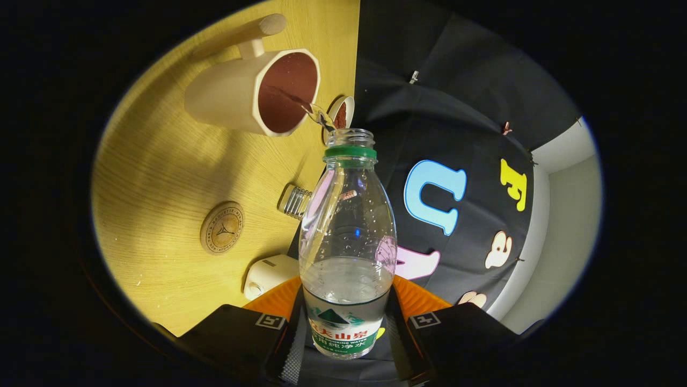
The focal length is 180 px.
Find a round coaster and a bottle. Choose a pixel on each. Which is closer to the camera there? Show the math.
Round coaster: at (223, 223), depth ≈ 21.3 cm
Bottle: at (346, 245), depth ≈ 8.9 cm
Compare the depths: 8.9 < 21.3
Answer: bottle
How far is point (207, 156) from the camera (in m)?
0.154
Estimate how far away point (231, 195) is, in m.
0.220
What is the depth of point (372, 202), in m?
0.093
